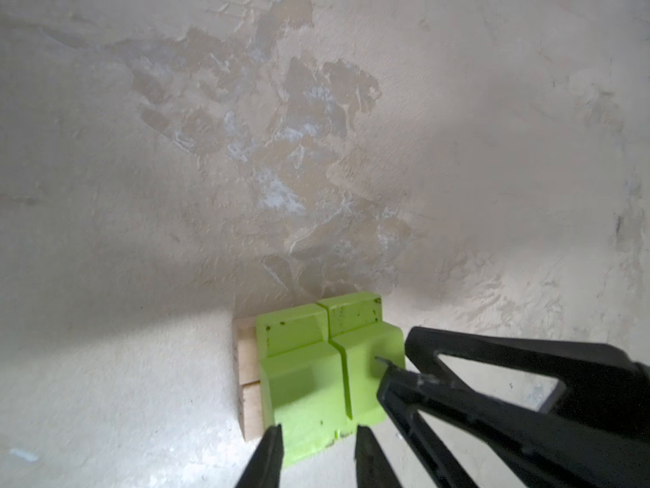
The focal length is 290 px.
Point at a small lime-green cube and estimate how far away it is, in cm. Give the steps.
Location: (291, 328)
Opposite edges: (256, 337), (327, 322)
Size in pixels = sqrt((327 - 256)**2 + (337 - 322)**2) = 73 px
Real size ~ 3.1 cm
Distance from the camera = focal length * real size / size in pixels = 290 * 3.1 / 73 = 12.3 cm
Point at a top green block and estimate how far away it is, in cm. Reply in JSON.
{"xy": [354, 310], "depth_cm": 13.6}
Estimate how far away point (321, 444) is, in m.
0.12
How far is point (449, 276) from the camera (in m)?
0.21
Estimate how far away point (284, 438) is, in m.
0.11
